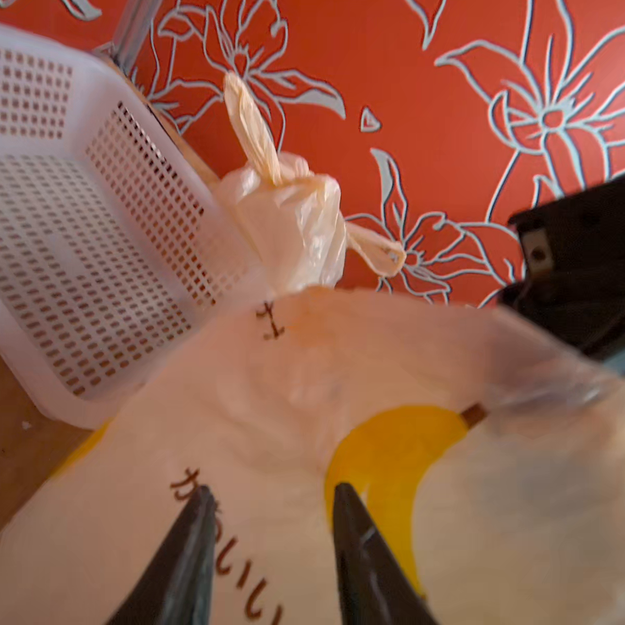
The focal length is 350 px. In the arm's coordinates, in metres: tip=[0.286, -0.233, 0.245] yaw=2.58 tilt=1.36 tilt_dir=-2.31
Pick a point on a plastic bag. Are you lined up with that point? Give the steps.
Plastic bag: at (282, 200)
Where the gripper would land if it went straight down: (42, 621)
Offset right in the image ≈ 0.062 m
Offset up in the image ≈ 0.324 m
Image right, in the arm's axes = (cos(yaw), sin(yaw)) = (cos(2.58), sin(2.58)) = (-0.846, 0.533)
Image up, in the arm's axes = (-sin(yaw), cos(yaw)) = (-0.533, -0.846)
Move = offset right × image right + offset up × image up = 0.062 × (-0.846, 0.533) + 0.324 × (-0.533, -0.846) = (-0.225, -0.241) m
Target = tip + move = (0.286, -0.233) + (-0.225, -0.241) = (0.061, -0.474) m
Length of the move = √((-0.225)² + (-0.241)²) = 0.330 m
Lined up (within 0.02 m)? 0.330 ≥ 0.02, so no
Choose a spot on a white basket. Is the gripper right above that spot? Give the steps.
White basket: at (74, 228)
Where the gripper would land if it went straight down: (42, 621)
Offset right in the image ≈ -0.107 m (as if seen from straight overhead; perspective puts the point's pixel right of the landing spot)
Offset up in the image ≈ 0.299 m
Image right, in the arm's axes = (cos(yaw), sin(yaw)) = (cos(2.58), sin(2.58)) = (-0.846, 0.533)
Image up, in the arm's axes = (-sin(yaw), cos(yaw)) = (-0.533, -0.846)
Move = offset right × image right + offset up × image up = -0.107 × (-0.846, 0.533) + 0.299 × (-0.533, -0.846) = (-0.069, -0.310) m
Target = tip + move = (0.286, -0.233) + (-0.069, -0.310) = (0.217, -0.543) m
Length of the move = √((-0.069)² + (-0.310)²) = 0.318 m
Lined up (within 0.02 m)? 0.318 ≥ 0.02, so no
